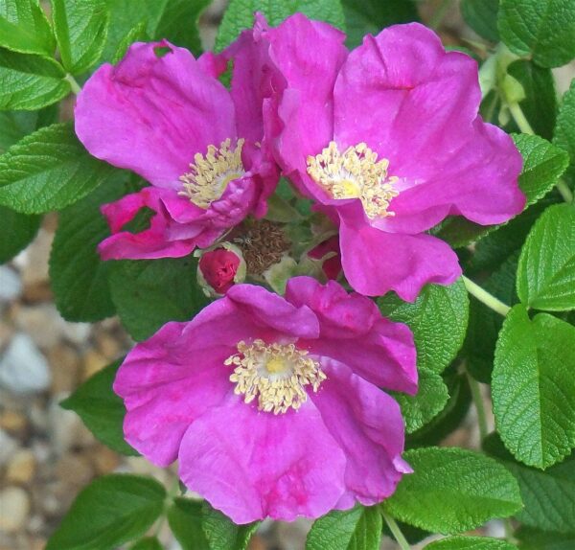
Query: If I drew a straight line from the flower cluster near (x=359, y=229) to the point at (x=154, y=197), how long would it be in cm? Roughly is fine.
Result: 5 centimetres
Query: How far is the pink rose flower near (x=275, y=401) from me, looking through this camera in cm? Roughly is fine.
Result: 39 centimetres
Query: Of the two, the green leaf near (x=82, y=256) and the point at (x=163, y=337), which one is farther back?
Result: the green leaf near (x=82, y=256)
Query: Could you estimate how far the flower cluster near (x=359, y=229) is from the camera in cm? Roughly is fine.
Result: 36 centimetres
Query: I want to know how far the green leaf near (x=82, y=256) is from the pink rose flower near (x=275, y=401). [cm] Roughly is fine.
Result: 9 centimetres
